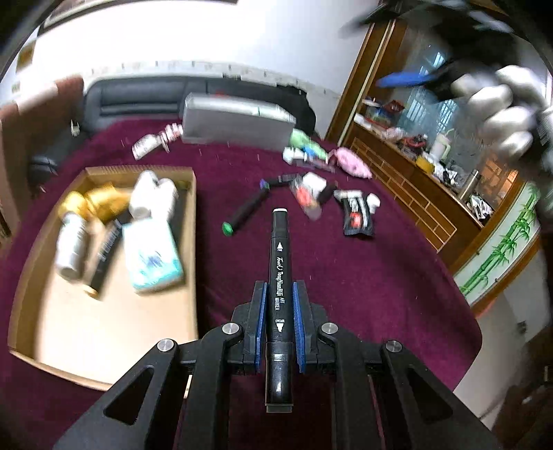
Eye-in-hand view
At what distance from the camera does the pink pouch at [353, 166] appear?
Looks like 58.9 centimeters.
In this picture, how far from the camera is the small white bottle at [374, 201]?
Close to 38.9 centimeters.
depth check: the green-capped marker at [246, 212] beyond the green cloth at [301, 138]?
No
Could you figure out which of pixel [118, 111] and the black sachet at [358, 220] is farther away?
That would be pixel [118, 111].
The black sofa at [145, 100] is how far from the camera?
Somewhere near 99.3 centimeters.
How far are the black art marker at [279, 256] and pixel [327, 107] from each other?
approx 203.9 centimeters
